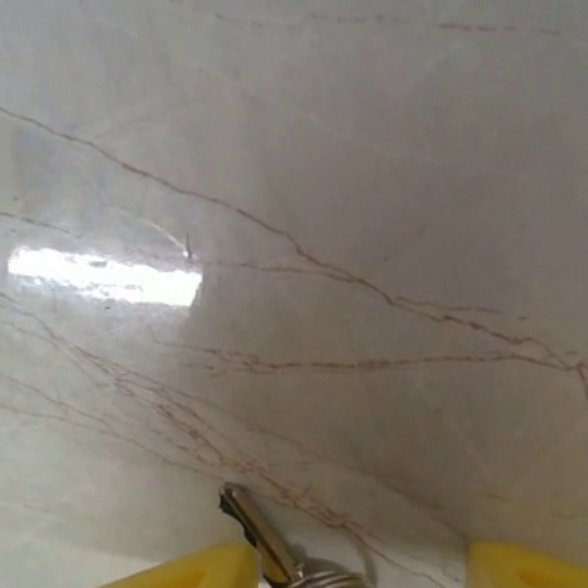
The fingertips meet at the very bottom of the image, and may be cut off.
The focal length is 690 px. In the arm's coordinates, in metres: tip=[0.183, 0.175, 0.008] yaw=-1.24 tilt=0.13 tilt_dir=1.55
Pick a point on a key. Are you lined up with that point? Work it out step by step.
Key: pixel (264, 533)
Spot straight below the gripper: (359, 572)
Offset right in the picture ~ -0.014 m
Offset up in the picture ~ 0.006 m
Picture right, in the arm's axes = (cos(yaw), sin(yaw)) = (cos(-1.24), sin(-1.24)) = (0.325, -0.946)
Picture up, in the arm's axes = (-sin(yaw), cos(yaw)) = (0.946, 0.325)
Move = offset right * picture right + offset up * picture up = -0.014 * (0.325, -0.946) + 0.006 * (0.946, 0.325) = (0.001, 0.015) m
New position = tip + move = (0.183, 0.175) + (0.001, 0.015) = (0.184, 0.190) m
Distance to move = sqrt(0.001**2 + 0.015**2) = 0.015 m
Lined up (within 0.02 m)? 0.015 < 0.02, so yes
